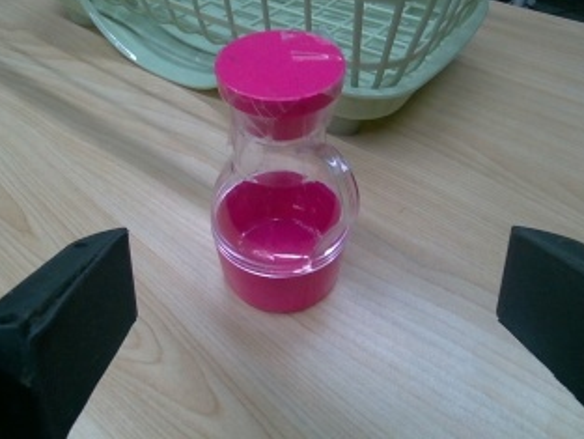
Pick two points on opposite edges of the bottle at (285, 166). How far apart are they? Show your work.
Physical size ~ 12.4 cm
Endpoints: (285, 30), (285, 311)
Size in pixels = 311 - 30 = 281 px
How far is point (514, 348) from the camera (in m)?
0.19
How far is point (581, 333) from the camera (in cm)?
7.2
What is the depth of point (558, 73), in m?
0.34
